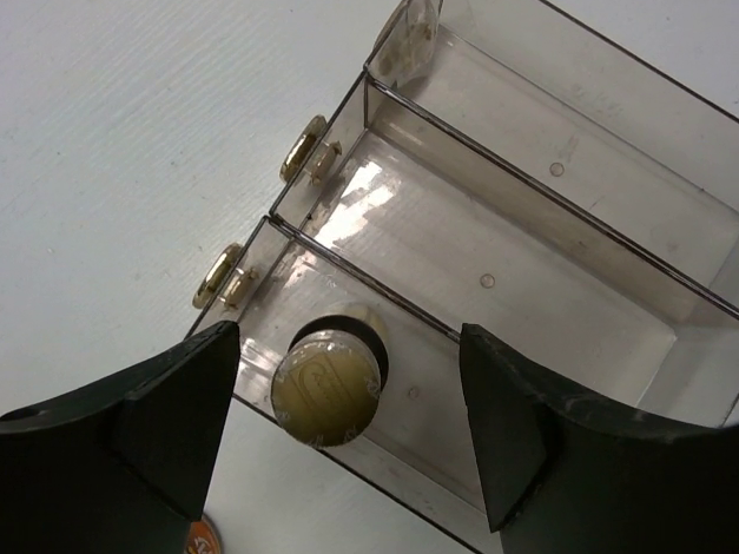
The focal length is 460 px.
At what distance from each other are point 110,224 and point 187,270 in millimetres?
55

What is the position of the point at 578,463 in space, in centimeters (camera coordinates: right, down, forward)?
(3.0, 2.7, 6.6)

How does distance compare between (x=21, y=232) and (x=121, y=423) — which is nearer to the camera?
(x=121, y=423)

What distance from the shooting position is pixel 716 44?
0.281 metres

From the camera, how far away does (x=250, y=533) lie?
0.265 meters

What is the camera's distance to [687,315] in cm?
25.7

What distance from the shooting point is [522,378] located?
0.095m

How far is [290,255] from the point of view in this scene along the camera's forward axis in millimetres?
273

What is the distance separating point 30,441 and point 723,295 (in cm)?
32.6

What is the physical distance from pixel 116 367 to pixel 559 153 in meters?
0.293

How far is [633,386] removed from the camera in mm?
271

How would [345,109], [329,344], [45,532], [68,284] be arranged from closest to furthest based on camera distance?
[45,532]
[329,344]
[345,109]
[68,284]

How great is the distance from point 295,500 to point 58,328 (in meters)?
0.174

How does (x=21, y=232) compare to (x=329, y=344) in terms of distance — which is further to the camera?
(x=21, y=232)

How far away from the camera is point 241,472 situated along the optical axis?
267mm

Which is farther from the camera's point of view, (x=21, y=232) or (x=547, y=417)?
(x=21, y=232)

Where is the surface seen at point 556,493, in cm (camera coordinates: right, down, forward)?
(3.0, 3.4, 7.3)

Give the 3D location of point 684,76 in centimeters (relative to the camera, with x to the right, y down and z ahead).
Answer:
(18.9, -12.1, 27.9)

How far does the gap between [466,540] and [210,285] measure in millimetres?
170

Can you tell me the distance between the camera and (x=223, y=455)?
26.7 centimetres

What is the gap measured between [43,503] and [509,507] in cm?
8.4

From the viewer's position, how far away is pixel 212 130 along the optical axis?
0.910 feet

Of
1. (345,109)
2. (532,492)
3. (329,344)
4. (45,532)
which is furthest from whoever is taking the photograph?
(345,109)
